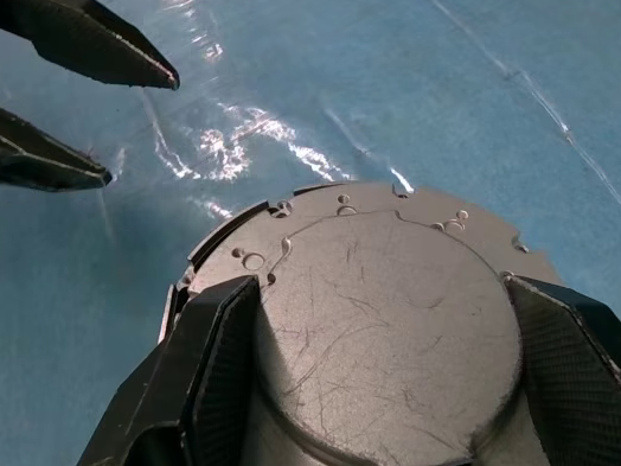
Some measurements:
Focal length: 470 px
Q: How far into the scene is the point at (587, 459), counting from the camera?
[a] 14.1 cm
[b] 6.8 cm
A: b
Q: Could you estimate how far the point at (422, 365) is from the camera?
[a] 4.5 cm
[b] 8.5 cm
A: b
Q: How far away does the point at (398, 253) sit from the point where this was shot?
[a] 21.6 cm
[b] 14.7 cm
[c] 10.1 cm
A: c
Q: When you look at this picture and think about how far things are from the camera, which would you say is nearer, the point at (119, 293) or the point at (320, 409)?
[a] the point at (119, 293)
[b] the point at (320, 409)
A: b
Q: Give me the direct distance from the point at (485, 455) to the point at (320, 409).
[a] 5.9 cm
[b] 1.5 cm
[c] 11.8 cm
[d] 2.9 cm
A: d
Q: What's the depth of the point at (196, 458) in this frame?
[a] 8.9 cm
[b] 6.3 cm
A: b
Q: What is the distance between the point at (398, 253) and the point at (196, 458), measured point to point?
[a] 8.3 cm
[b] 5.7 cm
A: b
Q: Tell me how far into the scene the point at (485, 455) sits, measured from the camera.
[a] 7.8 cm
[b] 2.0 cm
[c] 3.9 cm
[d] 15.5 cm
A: a
